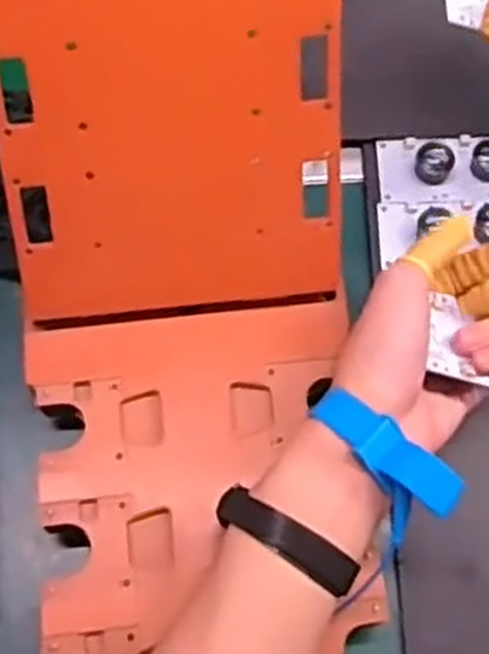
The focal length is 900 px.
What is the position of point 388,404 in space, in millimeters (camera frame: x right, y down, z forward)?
(63, 34, 399)

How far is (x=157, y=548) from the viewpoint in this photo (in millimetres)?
429

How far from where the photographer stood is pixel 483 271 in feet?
1.54

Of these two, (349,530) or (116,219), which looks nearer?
(349,530)

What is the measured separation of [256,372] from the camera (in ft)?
1.51

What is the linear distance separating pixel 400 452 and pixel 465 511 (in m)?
0.10

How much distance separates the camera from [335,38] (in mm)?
405

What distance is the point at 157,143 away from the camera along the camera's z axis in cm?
41.8

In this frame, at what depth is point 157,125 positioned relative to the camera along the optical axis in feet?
1.36

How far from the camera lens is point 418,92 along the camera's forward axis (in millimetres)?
725

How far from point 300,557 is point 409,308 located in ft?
0.40

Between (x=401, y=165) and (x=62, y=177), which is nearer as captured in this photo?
(x=62, y=177)

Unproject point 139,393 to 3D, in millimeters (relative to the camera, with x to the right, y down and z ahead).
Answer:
(-53, 34, 458)

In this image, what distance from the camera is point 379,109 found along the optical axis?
2.407ft

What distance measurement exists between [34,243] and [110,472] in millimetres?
117

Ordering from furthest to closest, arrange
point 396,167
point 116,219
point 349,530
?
point 396,167 > point 116,219 > point 349,530

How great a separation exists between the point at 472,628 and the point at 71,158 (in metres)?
0.30

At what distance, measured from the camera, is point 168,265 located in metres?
0.45

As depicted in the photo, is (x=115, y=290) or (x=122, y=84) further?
(x=115, y=290)

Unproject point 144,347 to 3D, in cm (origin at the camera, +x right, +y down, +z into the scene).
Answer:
(-5.2, 1.1, 46.8)

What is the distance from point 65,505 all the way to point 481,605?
0.692 ft

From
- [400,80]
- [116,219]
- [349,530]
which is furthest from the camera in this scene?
[400,80]

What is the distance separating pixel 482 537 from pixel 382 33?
420mm
